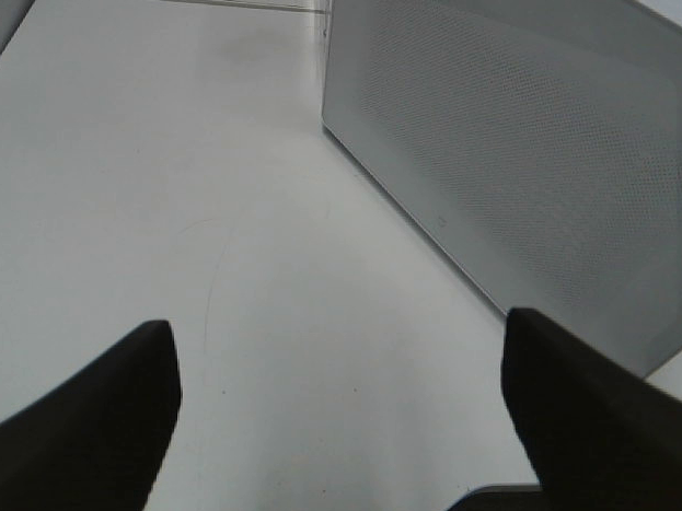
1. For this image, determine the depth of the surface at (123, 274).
Approximately 0.418 m
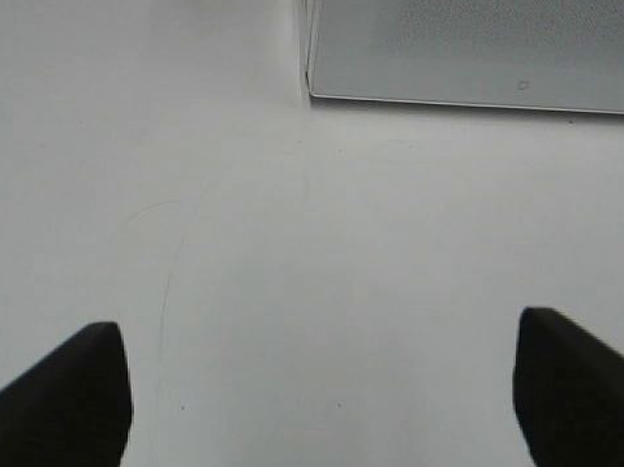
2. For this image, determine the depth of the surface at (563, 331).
Approximately 0.108 m
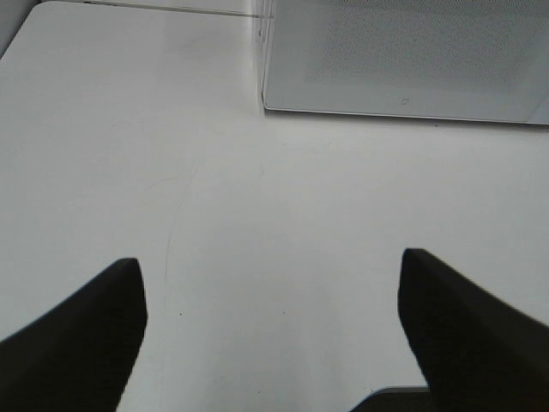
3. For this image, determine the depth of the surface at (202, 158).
Approximately 0.486 m
